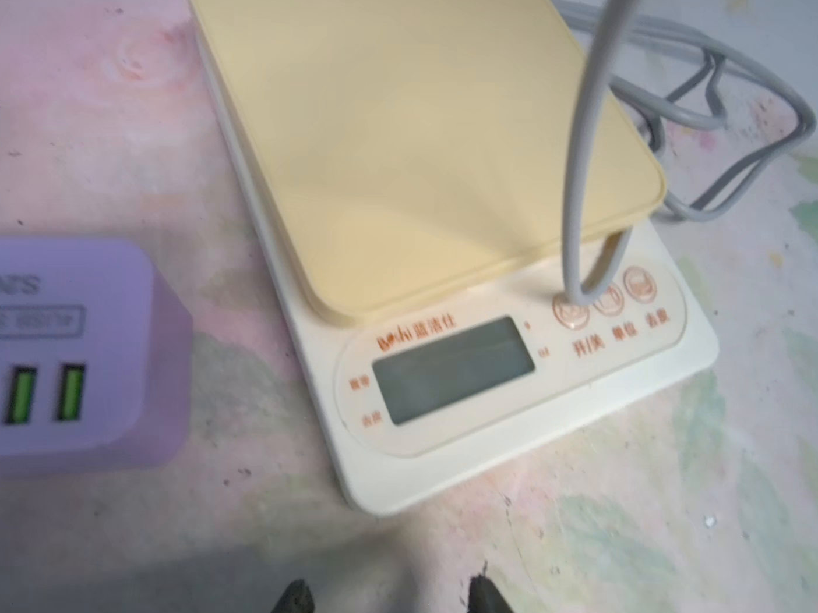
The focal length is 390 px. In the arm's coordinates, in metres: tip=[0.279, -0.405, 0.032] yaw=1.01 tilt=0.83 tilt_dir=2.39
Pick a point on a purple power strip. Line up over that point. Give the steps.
Purple power strip: pixel (57, 319)
Where the gripper would land: (379, 576)
Offset right in the image ≈ -0.078 m
Offset up in the image ≈ 0.054 m
Image right, in the arm's axes = (cos(yaw), sin(yaw)) = (cos(1.01), sin(1.01)) = (0.532, 0.847)
Image up, in the arm's axes = (-sin(yaw), cos(yaw)) = (-0.847, 0.532)
Move = offset right × image right + offset up × image up = -0.078 × (0.532, 0.847) + 0.054 × (-0.847, 0.532) = (-0.087, -0.037) m
Target = tip + move = (0.279, -0.405) + (-0.087, -0.037) = (0.192, -0.442) m
Length of the move = √((-0.087)² + (-0.037)²) = 0.095 m
Lined up already (within 0.02 m)? 0.095 ≥ 0.02, so no
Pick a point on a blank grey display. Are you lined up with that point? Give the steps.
Blank grey display: pixel (461, 365)
Where the gripper would land: (379, 576)
Offset right in the image ≈ 0.019 m
Offset up in the image ≈ 0.052 m
Image right, in the arm's axes = (cos(yaw), sin(yaw)) = (cos(1.01), sin(1.01)) = (0.532, 0.847)
Image up, in the arm's axes = (-sin(yaw), cos(yaw)) = (-0.847, 0.532)
Move = offset right × image right + offset up × image up = 0.019 × (0.532, 0.847) + 0.052 × (-0.847, 0.532) = (-0.034, 0.044) m
Target = tip + move = (0.279, -0.405) + (-0.034, 0.044) = (0.245, -0.361) m
Length of the move = √((-0.034)² + 0.044²) = 0.056 m
Lined up (within 0.02 m)? 0.056 ≥ 0.02, so no
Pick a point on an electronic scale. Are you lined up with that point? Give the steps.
Electronic scale: pixel (395, 101)
Where the gripper would land: (379, 576)
Offset right in the image ≈ -0.002 m
Offset up in the image ≈ 0.125 m
Image right, in the arm's axes = (cos(yaw), sin(yaw)) = (cos(1.01), sin(1.01)) = (0.532, 0.847)
Image up, in the arm's axes = (-sin(yaw), cos(yaw)) = (-0.847, 0.532)
Move = offset right × image right + offset up × image up = -0.002 × (0.532, 0.847) + 0.125 × (-0.847, 0.532) = (-0.107, 0.065) m
Target = tip + move = (0.279, -0.405) + (-0.107, 0.065) = (0.172, -0.340) m
Length of the move = √((-0.107)² + 0.065²) = 0.125 m
Lined up (within 0.02 m)? 0.125 ≥ 0.02, so no
